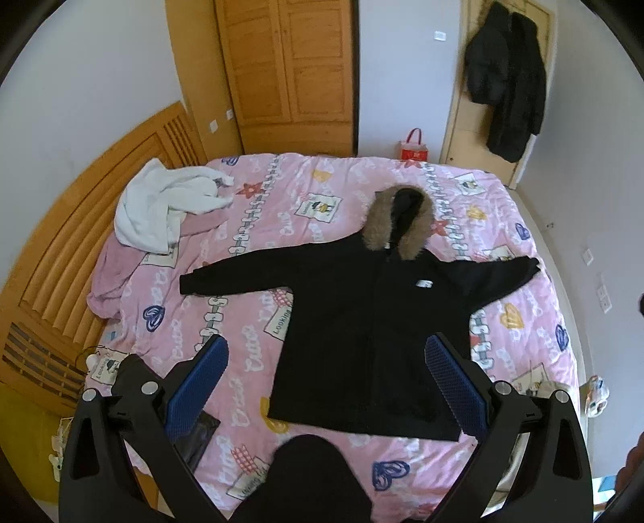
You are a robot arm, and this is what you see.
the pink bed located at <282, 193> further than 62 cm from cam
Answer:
Yes
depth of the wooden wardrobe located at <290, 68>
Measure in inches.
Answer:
54.9 in
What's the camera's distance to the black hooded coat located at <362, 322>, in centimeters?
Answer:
74.4 cm
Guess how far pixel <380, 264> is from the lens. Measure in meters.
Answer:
0.875 m
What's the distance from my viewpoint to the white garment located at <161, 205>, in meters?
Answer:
0.909 m
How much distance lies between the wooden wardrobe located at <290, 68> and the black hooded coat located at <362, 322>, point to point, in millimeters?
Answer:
1815 mm
